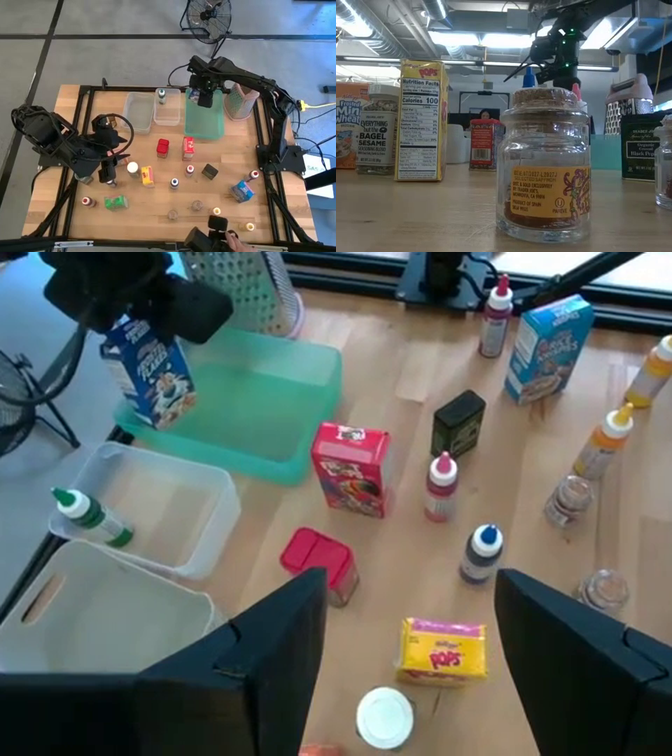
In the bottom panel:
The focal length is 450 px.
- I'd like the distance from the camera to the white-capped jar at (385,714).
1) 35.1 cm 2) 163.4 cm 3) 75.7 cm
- 1)
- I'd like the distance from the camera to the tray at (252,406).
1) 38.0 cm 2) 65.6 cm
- 2)
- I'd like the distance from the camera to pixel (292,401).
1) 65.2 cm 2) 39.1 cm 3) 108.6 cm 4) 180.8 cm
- 1)
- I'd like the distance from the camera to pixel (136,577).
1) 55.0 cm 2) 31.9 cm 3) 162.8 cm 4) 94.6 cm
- 1)
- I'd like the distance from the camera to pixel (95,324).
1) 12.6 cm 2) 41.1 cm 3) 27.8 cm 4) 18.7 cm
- 2)
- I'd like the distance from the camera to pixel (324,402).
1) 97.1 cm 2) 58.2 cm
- 2)
